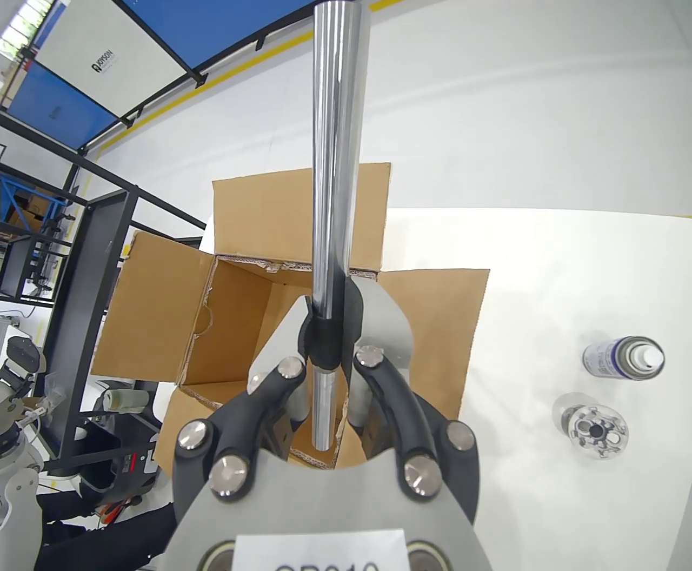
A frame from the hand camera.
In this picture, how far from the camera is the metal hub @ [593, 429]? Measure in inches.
approx. 10.5 in
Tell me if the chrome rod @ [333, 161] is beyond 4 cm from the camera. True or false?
true
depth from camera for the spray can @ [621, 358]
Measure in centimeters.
approx. 24.2 cm
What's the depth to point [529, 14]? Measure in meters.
approx. 1.104 m
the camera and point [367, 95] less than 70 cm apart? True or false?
false
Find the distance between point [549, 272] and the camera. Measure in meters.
approx. 0.364 m
